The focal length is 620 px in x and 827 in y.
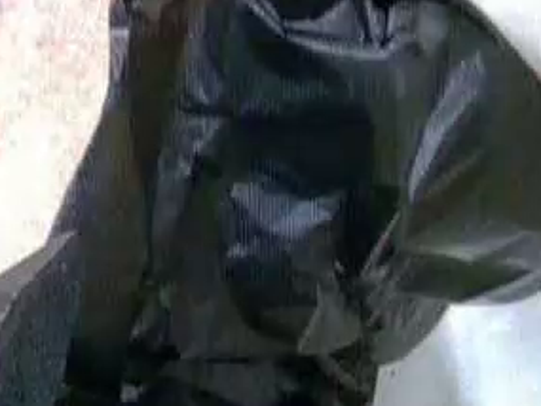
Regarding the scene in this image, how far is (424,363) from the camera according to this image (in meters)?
0.43

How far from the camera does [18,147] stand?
0.62 meters

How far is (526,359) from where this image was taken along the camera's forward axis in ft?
1.32

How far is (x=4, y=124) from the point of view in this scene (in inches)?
25.04

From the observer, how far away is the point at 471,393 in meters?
0.41

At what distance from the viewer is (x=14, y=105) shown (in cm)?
63.4

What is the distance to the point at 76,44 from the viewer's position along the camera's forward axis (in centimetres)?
60.9

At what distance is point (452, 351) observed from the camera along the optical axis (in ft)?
1.38

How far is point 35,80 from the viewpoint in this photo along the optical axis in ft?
2.06
